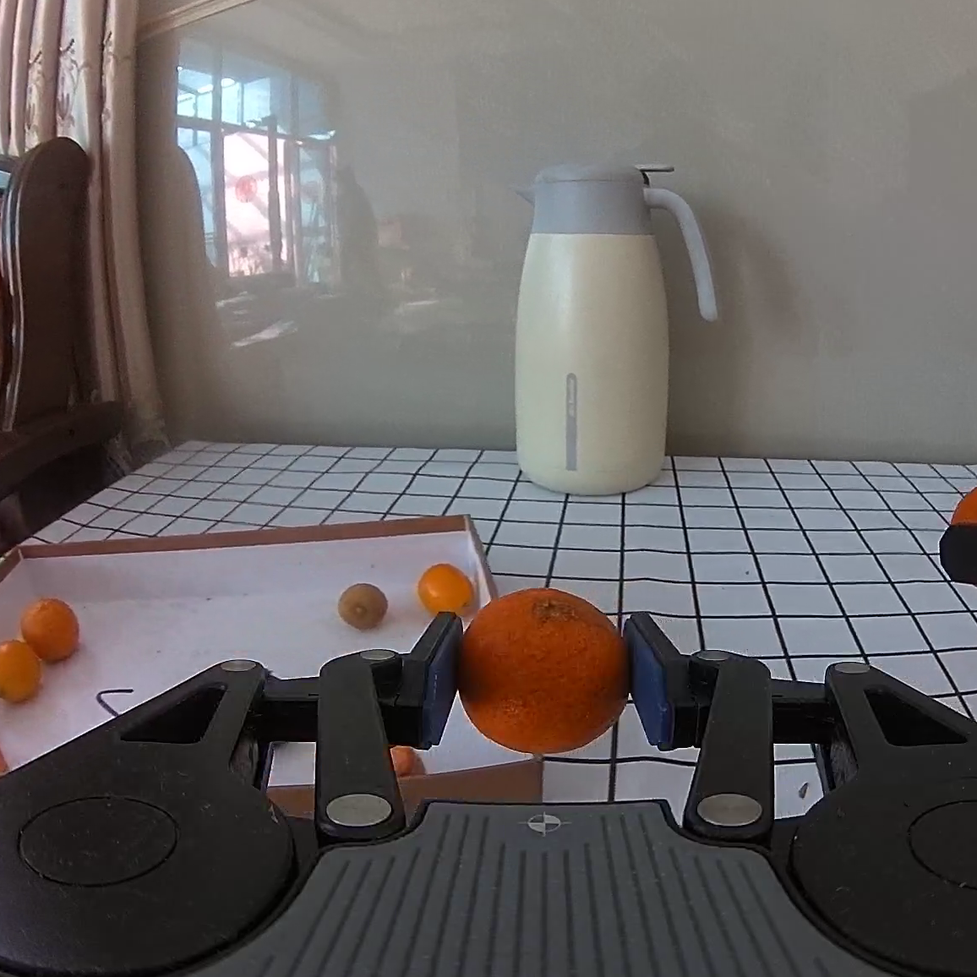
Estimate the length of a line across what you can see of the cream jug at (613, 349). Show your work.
True size: about 26.8 cm
Edges: (605, 495), (624, 167)
Size in pixels = sqrt((624 - 605)^2 + (495 - 167)^2) = 329 px
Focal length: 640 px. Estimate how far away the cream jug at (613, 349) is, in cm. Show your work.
Distance from the camera = focal length * true size / size in pixels = 640 * 26.8 / 329 = 52.1 cm
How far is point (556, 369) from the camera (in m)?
0.50
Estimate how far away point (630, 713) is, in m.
0.29
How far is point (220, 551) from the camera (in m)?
0.36
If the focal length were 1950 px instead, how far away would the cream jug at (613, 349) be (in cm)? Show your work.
Distance from the camera = focal length * true size / size in pixels = 1950 * 26.8 / 329 = 158.8 cm
